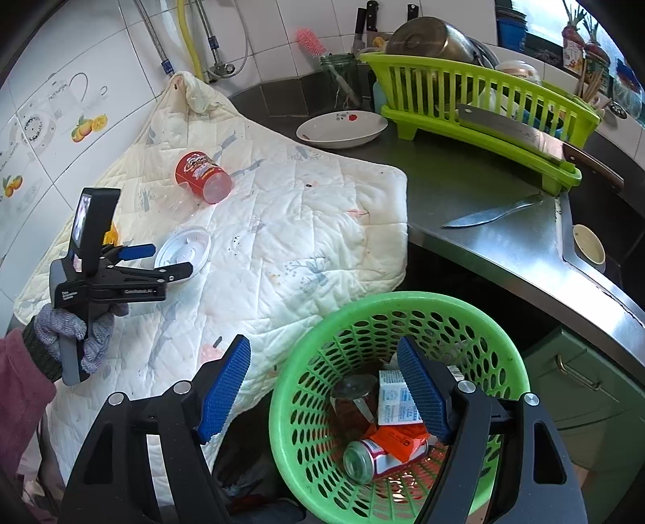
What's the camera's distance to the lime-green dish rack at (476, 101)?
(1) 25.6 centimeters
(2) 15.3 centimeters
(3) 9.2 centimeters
1
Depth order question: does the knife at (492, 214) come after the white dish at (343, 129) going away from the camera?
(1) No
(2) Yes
1
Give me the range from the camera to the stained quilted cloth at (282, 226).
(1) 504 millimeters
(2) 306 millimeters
2
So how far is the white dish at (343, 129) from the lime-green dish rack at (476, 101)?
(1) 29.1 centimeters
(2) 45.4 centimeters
1
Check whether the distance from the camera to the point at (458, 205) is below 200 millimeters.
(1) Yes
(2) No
2
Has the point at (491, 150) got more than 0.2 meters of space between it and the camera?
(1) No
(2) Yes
2
